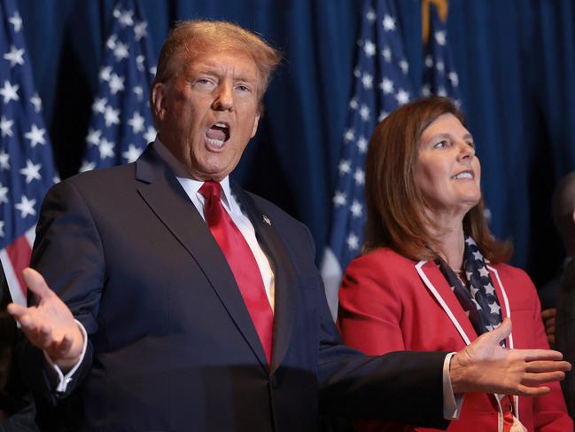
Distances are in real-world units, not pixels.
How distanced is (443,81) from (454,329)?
2.49 m

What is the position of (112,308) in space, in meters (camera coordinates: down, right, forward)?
(0.20, -0.37, 2.05)

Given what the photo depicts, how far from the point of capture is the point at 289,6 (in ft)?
15.7

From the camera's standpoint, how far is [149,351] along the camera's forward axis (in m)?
2.04

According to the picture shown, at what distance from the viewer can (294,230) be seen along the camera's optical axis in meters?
2.55

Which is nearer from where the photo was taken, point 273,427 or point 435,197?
point 273,427

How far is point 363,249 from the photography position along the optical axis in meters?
2.95

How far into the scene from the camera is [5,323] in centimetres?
208

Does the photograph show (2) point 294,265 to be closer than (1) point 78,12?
Yes

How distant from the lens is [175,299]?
2070 mm

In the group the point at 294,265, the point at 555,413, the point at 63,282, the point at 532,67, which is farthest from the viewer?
the point at 532,67

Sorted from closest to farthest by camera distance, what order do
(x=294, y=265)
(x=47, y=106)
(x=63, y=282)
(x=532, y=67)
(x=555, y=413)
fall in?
(x=63, y=282) → (x=294, y=265) → (x=555, y=413) → (x=47, y=106) → (x=532, y=67)

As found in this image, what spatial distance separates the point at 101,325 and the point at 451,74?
327cm

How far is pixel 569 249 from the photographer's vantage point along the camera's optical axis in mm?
3766

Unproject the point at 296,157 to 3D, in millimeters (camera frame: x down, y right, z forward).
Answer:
(-287, 43, 4727)

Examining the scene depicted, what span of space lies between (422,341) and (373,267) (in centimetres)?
26

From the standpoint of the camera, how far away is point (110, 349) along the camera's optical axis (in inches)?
81.0

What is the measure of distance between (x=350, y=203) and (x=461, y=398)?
7.50 feet

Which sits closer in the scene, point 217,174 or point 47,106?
point 217,174

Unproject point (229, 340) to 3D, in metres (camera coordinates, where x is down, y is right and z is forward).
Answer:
(0.27, -0.13, 2.11)

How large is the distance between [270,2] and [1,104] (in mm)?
1557

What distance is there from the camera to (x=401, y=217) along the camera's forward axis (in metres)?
2.90

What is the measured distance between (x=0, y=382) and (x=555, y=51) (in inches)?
161
